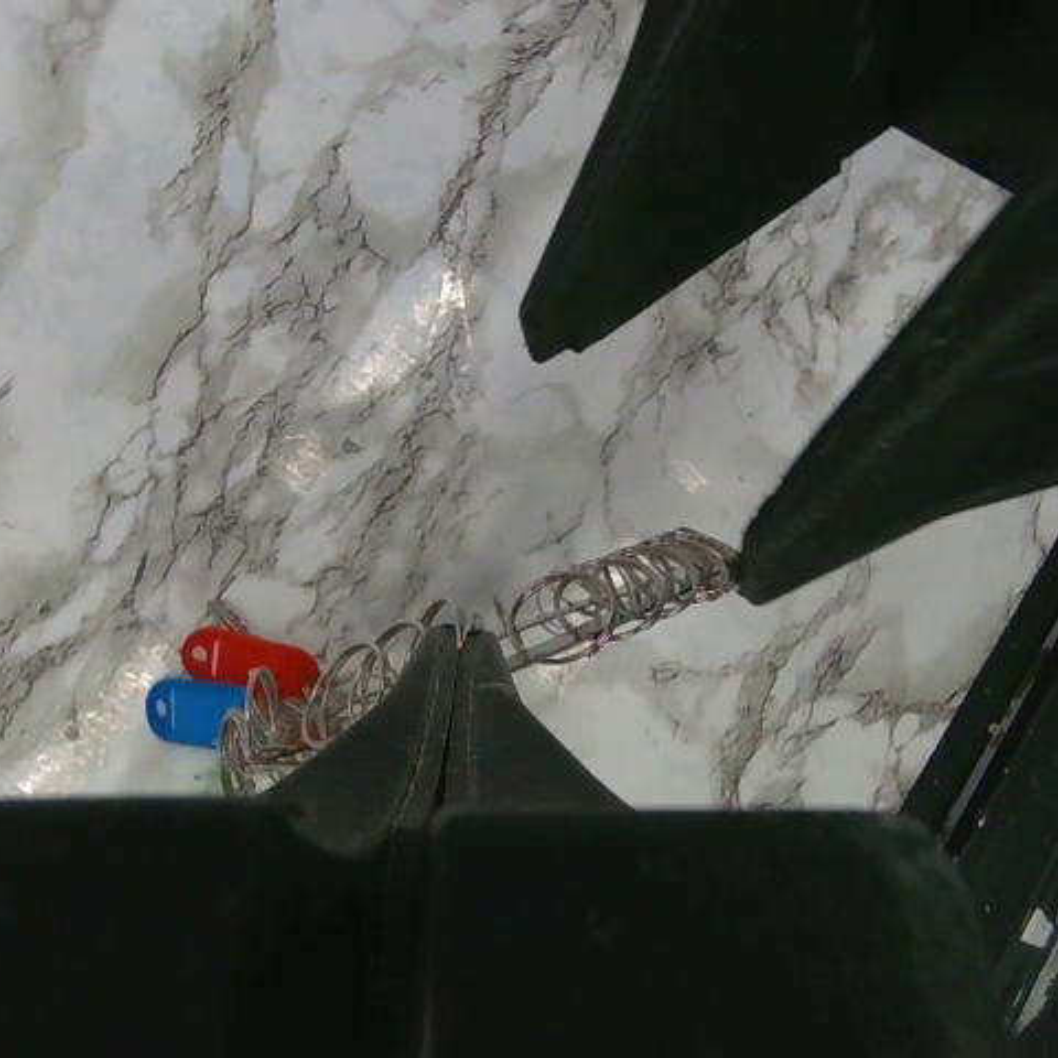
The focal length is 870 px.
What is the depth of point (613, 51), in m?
0.37
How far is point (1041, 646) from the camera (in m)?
0.40
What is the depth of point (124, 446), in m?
0.30
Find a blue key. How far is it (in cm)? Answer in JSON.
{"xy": [188, 710], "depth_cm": 28.4}
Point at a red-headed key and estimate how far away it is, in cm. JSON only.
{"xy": [221, 655], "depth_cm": 29.2}
